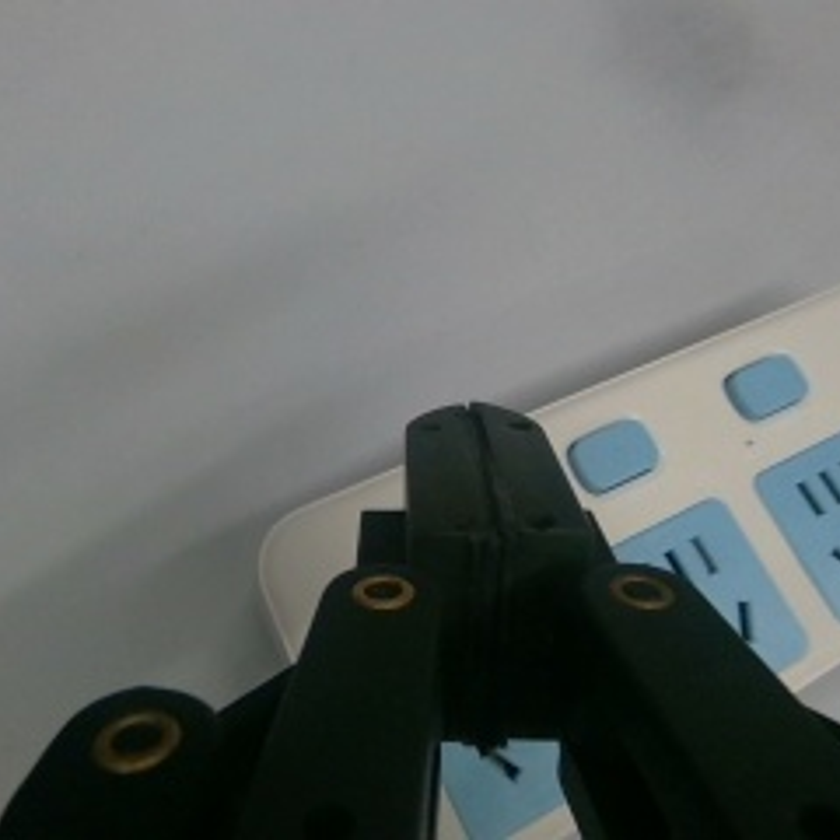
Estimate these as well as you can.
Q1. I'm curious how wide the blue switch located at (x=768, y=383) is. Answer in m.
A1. 0.012 m

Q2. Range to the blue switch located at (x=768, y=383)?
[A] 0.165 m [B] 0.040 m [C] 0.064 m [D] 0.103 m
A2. [A] 0.165 m

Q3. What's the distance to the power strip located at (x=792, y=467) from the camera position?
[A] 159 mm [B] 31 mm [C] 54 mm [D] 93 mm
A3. [A] 159 mm

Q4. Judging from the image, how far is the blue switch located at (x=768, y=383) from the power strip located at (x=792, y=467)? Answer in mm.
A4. 19 mm

